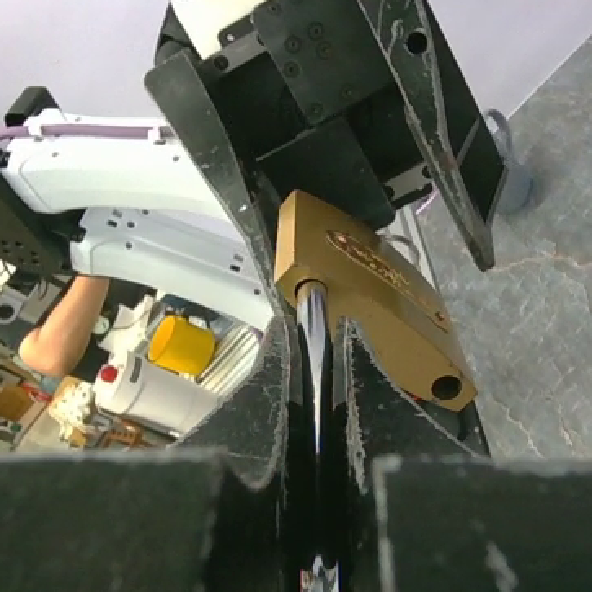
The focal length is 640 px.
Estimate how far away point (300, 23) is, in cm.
23.5
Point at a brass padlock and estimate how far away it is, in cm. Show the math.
Pixel: (374, 287)
Opposite edges: (279, 226), (467, 370)
Size in the image = √((467 − 279)² + (370 − 226)²) = 237 px
Real size ≈ 6.7 cm
Depth = focal length × real size / size in the image = 640 × 6.7 / 237 = 18.1 cm
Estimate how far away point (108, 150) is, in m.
0.428
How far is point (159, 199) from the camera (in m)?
0.435
